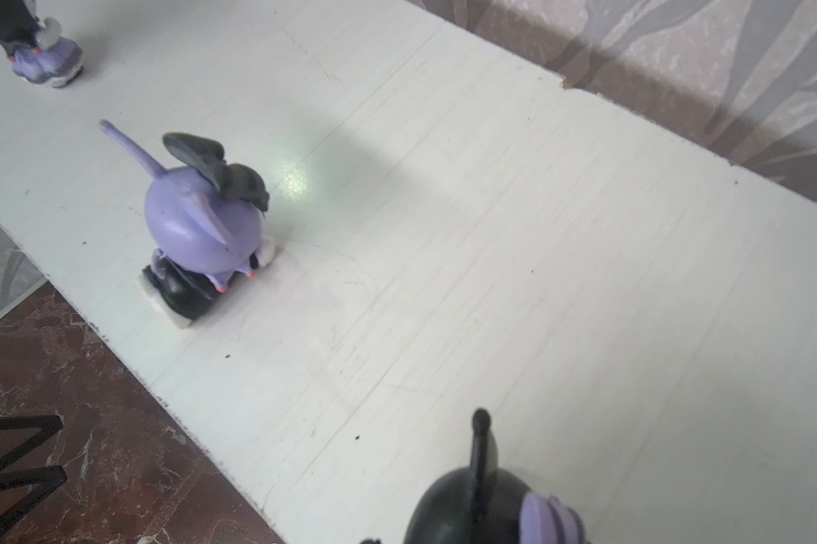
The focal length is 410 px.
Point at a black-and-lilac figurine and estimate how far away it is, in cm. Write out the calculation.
Location: (206, 200)
Opposite edges: (147, 222), (266, 190)
Size in the image = √((266 − 147)² + (222 − 190)²) = 123 px
Real size ≈ 3.8 cm
Distance = focal length × real size / size in the image = 410 × 3.8 / 123 = 12.7 cm
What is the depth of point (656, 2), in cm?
31.6
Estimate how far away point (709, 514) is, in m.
0.12
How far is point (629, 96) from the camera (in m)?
0.39
